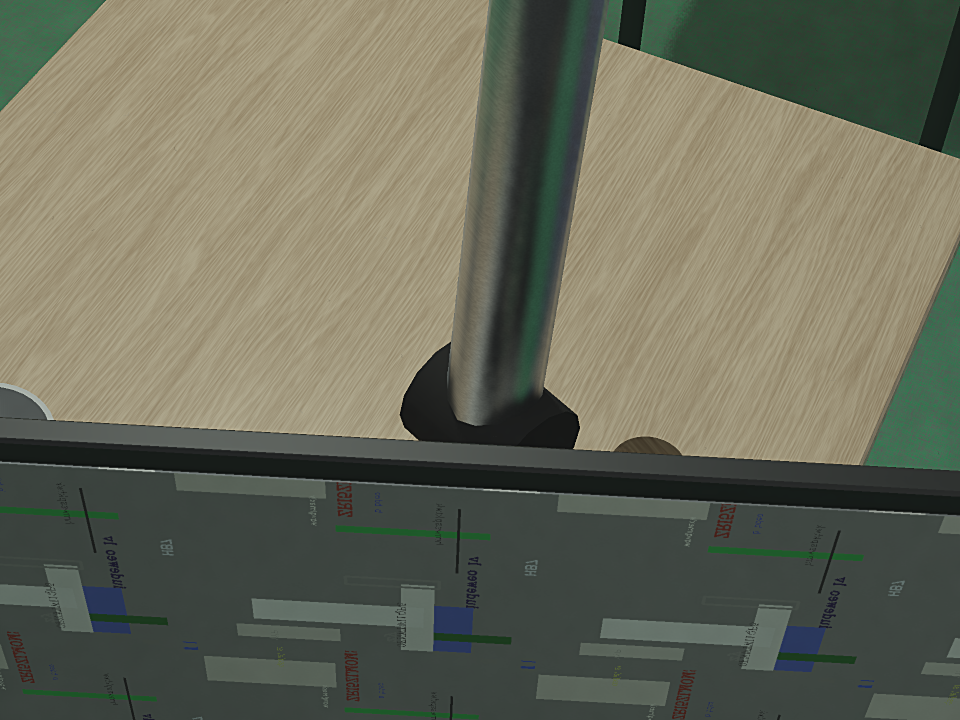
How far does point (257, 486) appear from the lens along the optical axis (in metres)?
0.470

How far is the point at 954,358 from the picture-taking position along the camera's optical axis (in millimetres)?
2109

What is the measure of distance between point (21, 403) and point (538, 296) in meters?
0.348

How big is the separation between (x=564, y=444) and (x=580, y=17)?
10.32 inches

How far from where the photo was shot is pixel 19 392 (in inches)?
39.52

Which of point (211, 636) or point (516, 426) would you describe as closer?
point (211, 636)

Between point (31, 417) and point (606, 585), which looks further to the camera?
point (31, 417)

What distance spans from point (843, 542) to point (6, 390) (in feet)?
2.083

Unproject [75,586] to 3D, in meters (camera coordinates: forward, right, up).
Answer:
(0.511, -0.111, -0.062)

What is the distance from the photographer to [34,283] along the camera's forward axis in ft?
3.799

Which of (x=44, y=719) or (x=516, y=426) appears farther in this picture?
(x=516, y=426)

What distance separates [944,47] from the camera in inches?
96.35

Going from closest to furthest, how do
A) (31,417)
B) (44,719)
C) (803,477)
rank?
(803,477)
(44,719)
(31,417)

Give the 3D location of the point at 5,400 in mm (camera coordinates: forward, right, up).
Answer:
(1012, -259, -22)

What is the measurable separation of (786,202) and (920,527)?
77.2 centimetres

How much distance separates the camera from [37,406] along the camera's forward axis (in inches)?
39.39

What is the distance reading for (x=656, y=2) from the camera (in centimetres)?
248.6

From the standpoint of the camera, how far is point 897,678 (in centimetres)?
52.9

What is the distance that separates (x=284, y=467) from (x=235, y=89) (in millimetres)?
847

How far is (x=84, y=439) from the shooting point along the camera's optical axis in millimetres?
462

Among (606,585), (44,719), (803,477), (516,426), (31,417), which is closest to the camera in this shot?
(803,477)

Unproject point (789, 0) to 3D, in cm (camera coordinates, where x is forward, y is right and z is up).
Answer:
(249.8, 41.7, 48.4)

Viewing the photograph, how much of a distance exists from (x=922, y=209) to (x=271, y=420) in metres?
0.455
